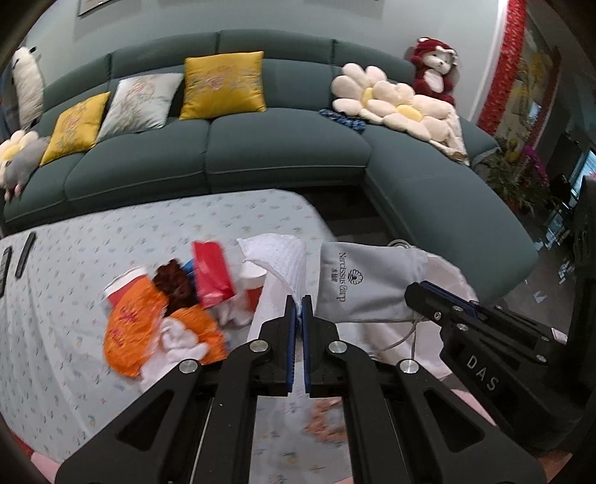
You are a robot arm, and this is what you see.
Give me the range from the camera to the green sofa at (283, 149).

About 82.0 centimeters from the camera.

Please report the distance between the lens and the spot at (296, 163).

It's 85.0 centimeters away.

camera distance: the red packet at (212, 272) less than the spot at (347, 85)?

yes

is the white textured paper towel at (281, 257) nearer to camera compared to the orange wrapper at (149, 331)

yes

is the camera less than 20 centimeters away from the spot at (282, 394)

yes

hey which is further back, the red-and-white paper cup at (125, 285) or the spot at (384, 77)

The spot at (384, 77), I'd say.

